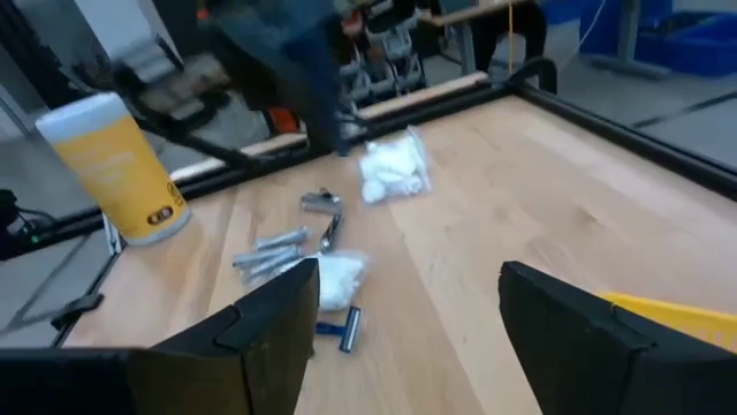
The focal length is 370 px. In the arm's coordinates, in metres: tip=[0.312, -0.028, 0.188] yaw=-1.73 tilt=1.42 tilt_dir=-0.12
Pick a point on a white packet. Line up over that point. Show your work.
White packet: at (393, 165)
Where the gripper would land: below the image
Gap right in the image ≈ -0.018 m
Gap up in the image ≈ 0.413 m
Image right, in the arm's axes = (cos(yaw), sin(yaw)) = (cos(-1.73), sin(-1.73)) = (-0.159, -0.987)
Image up, in the arm's axes = (-sin(yaw), cos(yaw)) = (0.987, -0.159)
Move = gap right × image right + gap up × image up = -0.018 × (-0.159, -0.987) + 0.413 × (0.987, -0.159) = (0.410, -0.048) m
Goal = tip + move = (0.312, -0.028) + (0.410, -0.048) = (0.722, -0.076) m
Distance to move = √(0.410² + (-0.048)²) = 0.413 m
Lined up already (within 0.02 m)? 0.413 ≥ 0.02, so no
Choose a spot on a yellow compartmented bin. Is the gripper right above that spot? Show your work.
Yellow compartmented bin: at (707, 324)
Where the gripper would land: below the image
Gap right in the image ≈ 0.155 m
Gap up in the image ≈ 0.069 m
Image right, in the arm's axes = (cos(yaw), sin(yaw)) = (cos(-1.73), sin(-1.73)) = (-0.159, -0.987)
Image up, in the arm's axes = (-sin(yaw), cos(yaw)) = (0.987, -0.159)
Move = gap right × image right + gap up × image up = 0.155 × (-0.159, -0.987) + 0.069 × (0.987, -0.159) = (0.043, -0.164) m
Goal = tip + move = (0.312, -0.028) + (0.043, -0.164) = (0.355, -0.192) m
Distance to move = √(0.043² + (-0.164)²) = 0.170 m
Lined up (within 0.02 m)? 0.170 ≥ 0.02, so no
